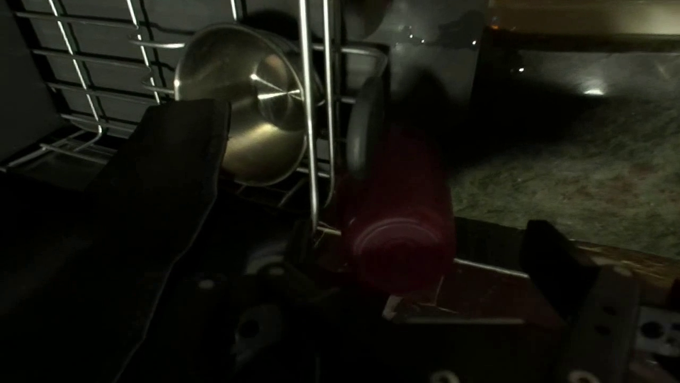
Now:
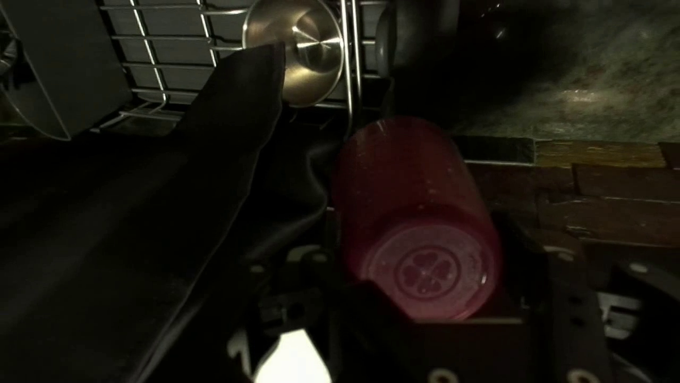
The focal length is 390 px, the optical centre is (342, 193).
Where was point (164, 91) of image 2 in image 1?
[100, 122]
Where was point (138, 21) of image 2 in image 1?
[64, 35]
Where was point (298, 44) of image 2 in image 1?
[259, 95]
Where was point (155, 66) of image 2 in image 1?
[87, 92]
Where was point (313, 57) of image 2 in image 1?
[279, 110]
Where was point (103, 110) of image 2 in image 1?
[16, 142]
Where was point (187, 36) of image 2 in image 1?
[124, 60]
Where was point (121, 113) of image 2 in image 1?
[42, 145]
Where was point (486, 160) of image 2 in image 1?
[490, 264]
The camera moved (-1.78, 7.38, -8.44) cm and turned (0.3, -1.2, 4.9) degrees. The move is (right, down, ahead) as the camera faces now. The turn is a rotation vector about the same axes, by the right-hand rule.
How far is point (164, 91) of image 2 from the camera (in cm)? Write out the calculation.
Same point in image 1: (100, 122)
Lens distortion: small
Corrected for the turn = (100, 122) rotated by (-0.3, 1.2, -4.9) degrees = (106, 145)
Shift in x = 106 - 164 = -58 px
Pixels from centre = 106 - 342 = -236 px
Depth = (focal length * move right - pixels from centre * move ahead) / shift = (390 * (-1.78) - (-236) * (-8.44)) / (-58) = (-694.2 - 1991.84) / (-58) = -2686.04 / (-58) = 46.3 cm
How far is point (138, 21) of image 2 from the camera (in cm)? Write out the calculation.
Same point in image 1: (64, 35)
Lens distortion: small
Corrected for the turn = (64, 35) rotated by (-0.3, 1.2, -4.9) degrees = (65, 63)
Shift in x = 65 - 138 = -73 px
Pixels from centre = 65 - 342 = -277 px
Depth = (focal length * move right - pixels from centre * move ahead) / shift = (390 * (-1.78) - (-277) * (-8.44)) / (-73) = (-694.2 - 2337.88) / (-73) = -3032.08 / (-73) = 41.5 cm
